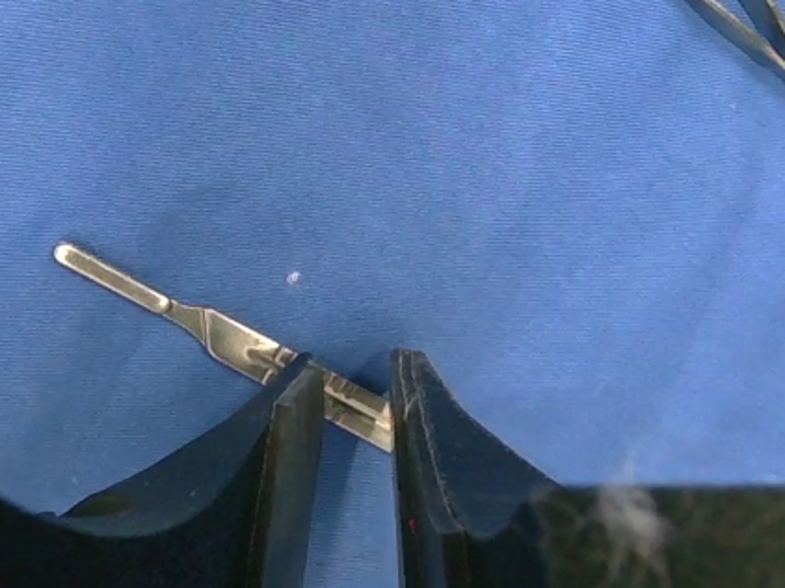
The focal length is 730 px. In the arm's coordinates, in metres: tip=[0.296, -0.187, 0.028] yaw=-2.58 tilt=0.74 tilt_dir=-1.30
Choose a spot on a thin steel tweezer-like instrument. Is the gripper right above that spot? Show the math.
Thin steel tweezer-like instrument: pixel (774, 45)
Where the gripper would land: (353, 366)
Gap right in the image ≈ 0.100 m
Gap up in the image ≈ 0.068 m
Image right, in the arm's axes = (cos(yaw), sin(yaw)) = (cos(-2.58), sin(-2.58)) = (-0.846, -0.533)
Image up, in the arm's axes = (-sin(yaw), cos(yaw)) = (0.533, -0.846)
Move = gap right · image right + gap up · image up = 0.100 · (-0.846, -0.533) + 0.068 · (0.533, -0.846) = (-0.048, -0.111) m
Target = tip + move = (0.296, -0.187) + (-0.048, -0.111) = (0.248, -0.298) m
Distance to move = √((-0.048)² + (-0.111)²) = 0.121 m
Lined up (within 0.02 m)? 0.121 ≥ 0.02, so no
